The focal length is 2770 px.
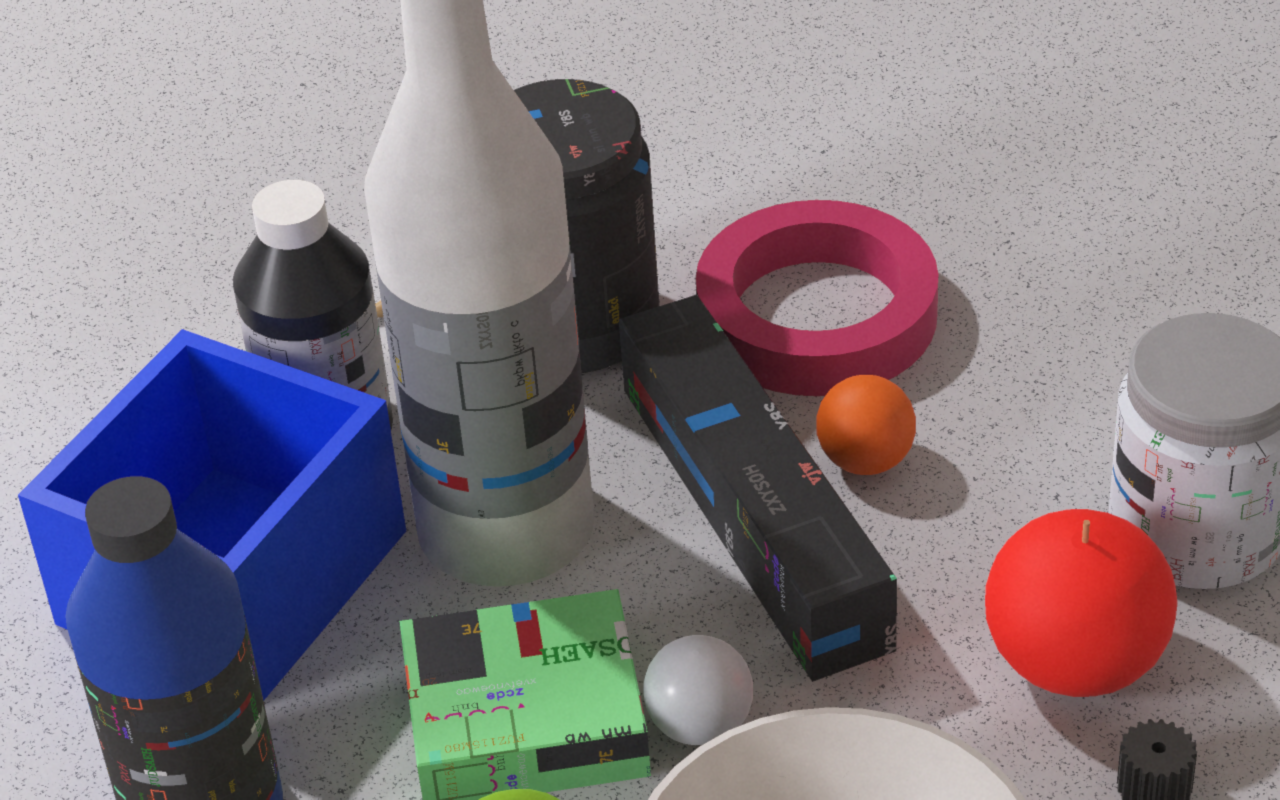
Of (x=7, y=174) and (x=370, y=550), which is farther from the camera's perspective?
(x=7, y=174)

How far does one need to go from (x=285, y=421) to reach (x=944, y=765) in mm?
320

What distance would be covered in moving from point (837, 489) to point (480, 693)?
19.9 centimetres

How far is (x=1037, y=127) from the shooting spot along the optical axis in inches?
53.80

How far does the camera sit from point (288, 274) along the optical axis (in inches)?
45.29

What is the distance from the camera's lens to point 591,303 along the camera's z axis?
121.7cm

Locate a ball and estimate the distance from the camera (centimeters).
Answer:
[866, 424], 116.3 centimeters

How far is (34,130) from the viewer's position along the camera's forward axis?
1410 millimetres

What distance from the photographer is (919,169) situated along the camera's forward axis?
1.347 meters

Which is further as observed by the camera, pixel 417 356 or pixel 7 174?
pixel 7 174

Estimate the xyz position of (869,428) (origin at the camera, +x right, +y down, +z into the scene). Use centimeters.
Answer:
(9.6, 1.2, 116.3)

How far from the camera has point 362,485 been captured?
1135 millimetres

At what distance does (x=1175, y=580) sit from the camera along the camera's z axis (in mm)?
1125

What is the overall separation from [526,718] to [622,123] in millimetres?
277

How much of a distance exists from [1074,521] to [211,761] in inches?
13.42

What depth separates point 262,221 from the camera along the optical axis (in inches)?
44.92

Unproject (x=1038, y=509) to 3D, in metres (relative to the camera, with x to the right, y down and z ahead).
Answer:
(0.168, 0.046, 1.172)

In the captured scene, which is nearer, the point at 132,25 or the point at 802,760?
the point at 802,760
